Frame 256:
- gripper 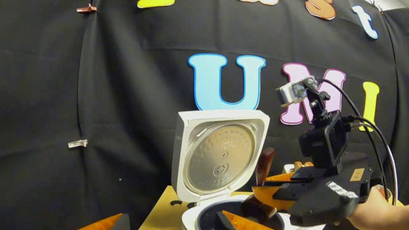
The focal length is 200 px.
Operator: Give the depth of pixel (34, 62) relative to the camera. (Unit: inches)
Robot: Pixel (34, 62) lies at roughly 19.1 in from the camera.
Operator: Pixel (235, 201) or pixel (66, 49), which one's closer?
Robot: The nearer to the camera, of pixel (66, 49) and pixel (235, 201), is pixel (235, 201).
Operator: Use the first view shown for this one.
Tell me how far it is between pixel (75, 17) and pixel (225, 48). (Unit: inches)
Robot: A straight line from pixel (75, 17) to pixel (225, 48) would be 28.2 in long.
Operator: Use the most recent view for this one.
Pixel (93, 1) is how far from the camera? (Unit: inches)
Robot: The camera sees pixel (93, 1) at a depth of 28.6 in.
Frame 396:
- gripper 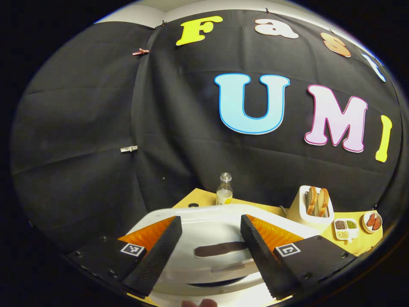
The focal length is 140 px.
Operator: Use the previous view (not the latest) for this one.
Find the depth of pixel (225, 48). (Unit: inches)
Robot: Pixel (225, 48) has a depth from the camera of 31.3 in.
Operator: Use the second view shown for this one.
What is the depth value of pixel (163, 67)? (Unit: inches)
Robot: Pixel (163, 67) sits 23.6 in from the camera.
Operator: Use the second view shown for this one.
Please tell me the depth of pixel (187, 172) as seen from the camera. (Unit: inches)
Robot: The distance between the lens and pixel (187, 172) is 29.5 in.
